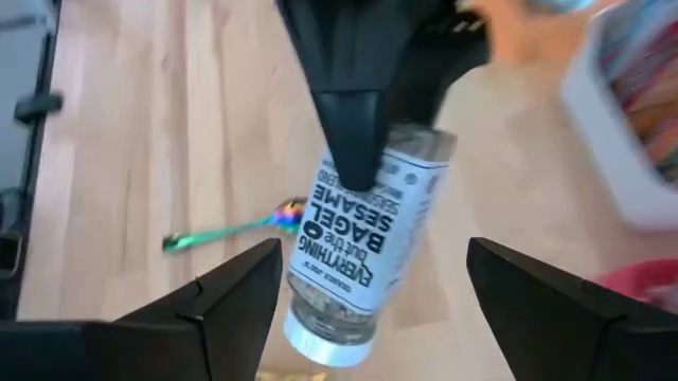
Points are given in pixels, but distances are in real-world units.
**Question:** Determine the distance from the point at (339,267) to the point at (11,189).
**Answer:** Looks like 459 millimeters.

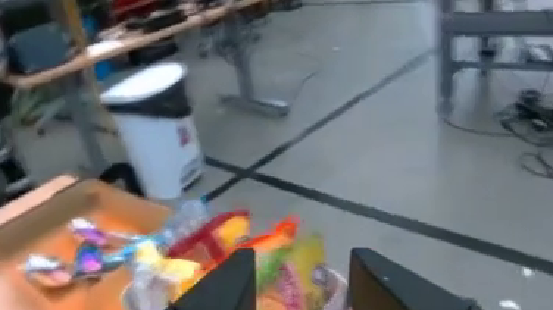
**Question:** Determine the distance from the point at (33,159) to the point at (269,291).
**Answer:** Looks like 3352 millimeters.

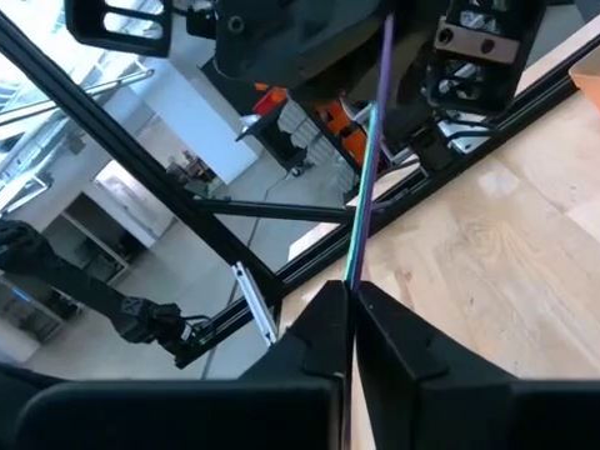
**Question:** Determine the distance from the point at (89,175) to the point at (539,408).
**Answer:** Looks like 5608 millimeters.

